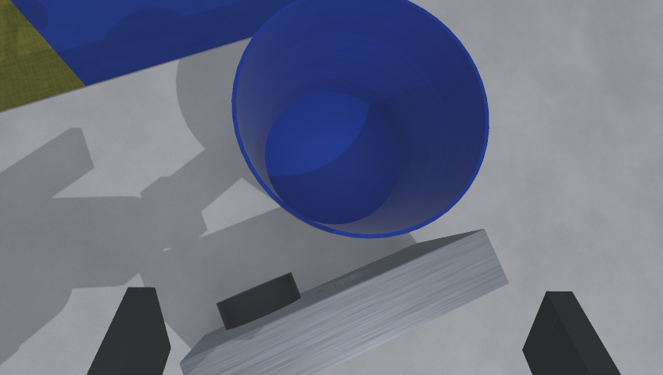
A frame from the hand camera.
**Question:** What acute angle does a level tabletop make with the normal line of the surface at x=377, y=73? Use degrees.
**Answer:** 10

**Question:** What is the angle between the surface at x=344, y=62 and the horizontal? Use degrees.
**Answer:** 80

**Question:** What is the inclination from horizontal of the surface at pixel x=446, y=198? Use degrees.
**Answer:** 83

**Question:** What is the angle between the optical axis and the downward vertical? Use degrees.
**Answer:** 14

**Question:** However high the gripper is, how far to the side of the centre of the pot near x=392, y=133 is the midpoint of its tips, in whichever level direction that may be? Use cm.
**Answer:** 9.5

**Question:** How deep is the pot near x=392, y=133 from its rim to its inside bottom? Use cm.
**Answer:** 9.5

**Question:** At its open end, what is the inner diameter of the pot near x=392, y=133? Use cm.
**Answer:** 12.3

